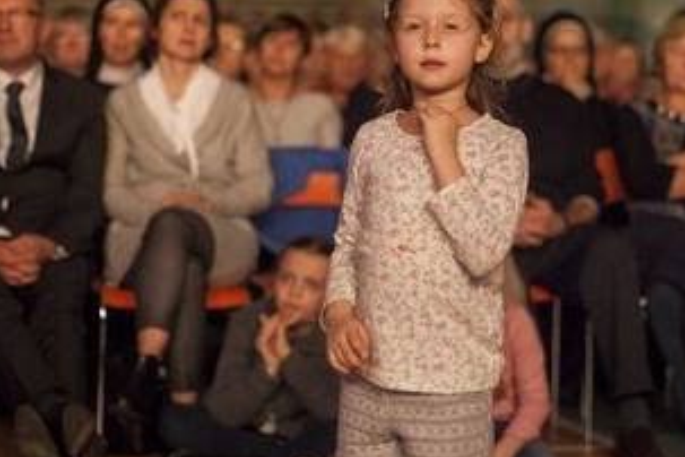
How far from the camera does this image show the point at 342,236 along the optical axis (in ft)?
11.3

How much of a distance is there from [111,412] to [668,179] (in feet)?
6.23

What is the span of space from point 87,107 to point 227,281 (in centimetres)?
68

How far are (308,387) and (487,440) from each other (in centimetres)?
200

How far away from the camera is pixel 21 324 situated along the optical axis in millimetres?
5539

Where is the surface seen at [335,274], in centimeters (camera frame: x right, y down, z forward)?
(-1, 8, 343)

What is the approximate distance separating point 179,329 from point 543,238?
122cm

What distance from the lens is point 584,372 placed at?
6677 millimetres

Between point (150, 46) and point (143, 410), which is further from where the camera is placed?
point (150, 46)

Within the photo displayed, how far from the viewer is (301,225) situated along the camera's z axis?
6412 millimetres

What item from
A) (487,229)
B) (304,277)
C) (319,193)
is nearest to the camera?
(487,229)

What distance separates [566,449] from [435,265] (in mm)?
2834

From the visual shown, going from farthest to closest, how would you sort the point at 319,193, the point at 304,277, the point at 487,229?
the point at 319,193 → the point at 304,277 → the point at 487,229

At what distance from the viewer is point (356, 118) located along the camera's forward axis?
6861 mm

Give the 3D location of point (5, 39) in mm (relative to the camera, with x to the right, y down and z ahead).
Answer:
(-1006, -565, 5954)

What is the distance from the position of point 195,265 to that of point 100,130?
22.4 inches

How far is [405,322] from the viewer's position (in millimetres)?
3317

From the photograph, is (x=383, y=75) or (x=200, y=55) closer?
(x=383, y=75)

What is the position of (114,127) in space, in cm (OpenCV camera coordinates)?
(-70, -31, 612)

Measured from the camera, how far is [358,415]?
3373mm

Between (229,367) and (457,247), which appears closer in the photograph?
(457,247)

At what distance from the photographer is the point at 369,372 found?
332cm

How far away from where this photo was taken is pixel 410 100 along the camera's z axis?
3433mm
